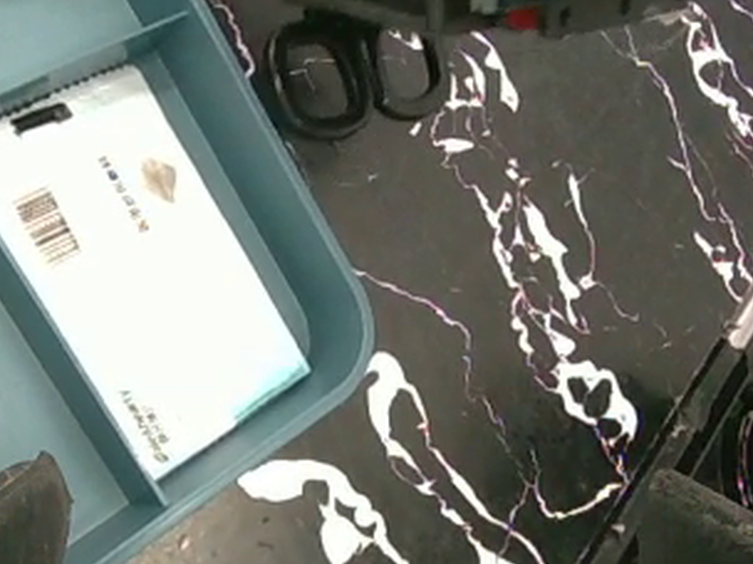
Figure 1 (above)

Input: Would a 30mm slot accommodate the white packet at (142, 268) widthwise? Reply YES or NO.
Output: NO.
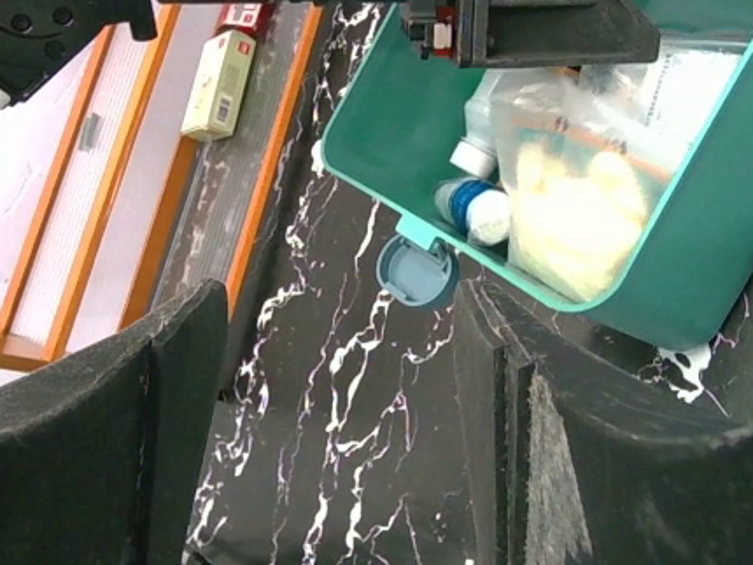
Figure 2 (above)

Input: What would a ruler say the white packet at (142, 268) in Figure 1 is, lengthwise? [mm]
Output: Approximately 96mm.
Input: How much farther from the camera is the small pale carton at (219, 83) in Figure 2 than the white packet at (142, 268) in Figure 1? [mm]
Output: 462mm.
